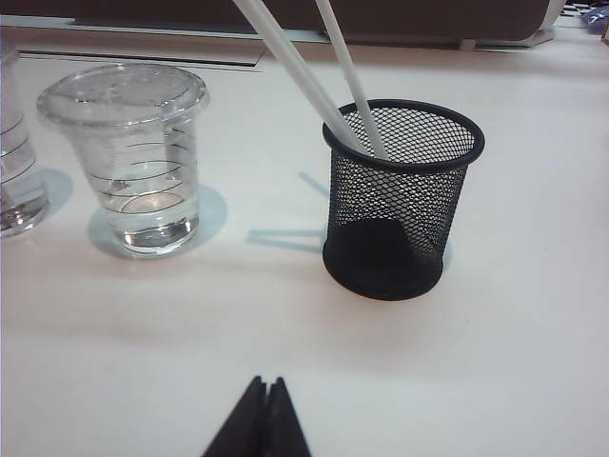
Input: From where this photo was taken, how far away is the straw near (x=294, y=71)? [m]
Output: 0.219
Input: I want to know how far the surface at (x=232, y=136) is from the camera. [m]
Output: 0.452
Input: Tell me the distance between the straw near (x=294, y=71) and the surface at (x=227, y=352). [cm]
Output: 15.6
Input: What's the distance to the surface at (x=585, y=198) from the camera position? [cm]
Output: 37.7
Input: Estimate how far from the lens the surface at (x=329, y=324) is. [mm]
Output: 262
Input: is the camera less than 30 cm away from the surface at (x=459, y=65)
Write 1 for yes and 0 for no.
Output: 0
